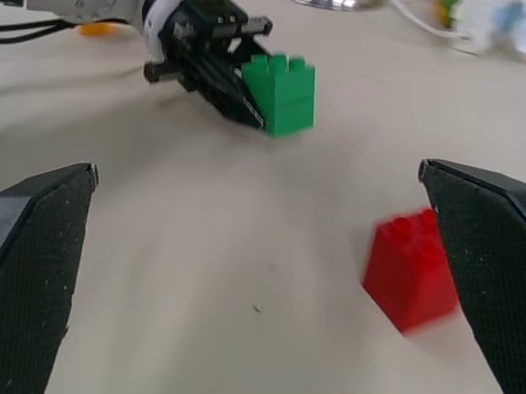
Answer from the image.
How much is the width of the green cube seen at (x=279, y=94)?
A. 2.9 inches B. 1.0 inches C. 1.7 inches D. 0.6 inches
C.
Please compute the straight-line distance between the red cube seen at (x=409, y=270) and the green cube seen at (x=279, y=94).
A. 5.9 inches B. 12.8 inches C. 2.7 inches D. 27.6 inches
A.
If you measured from the camera, would the green cube seen at (x=279, y=94) or the red cube seen at (x=409, y=270) be closer?
A. the green cube B. the red cube
B.
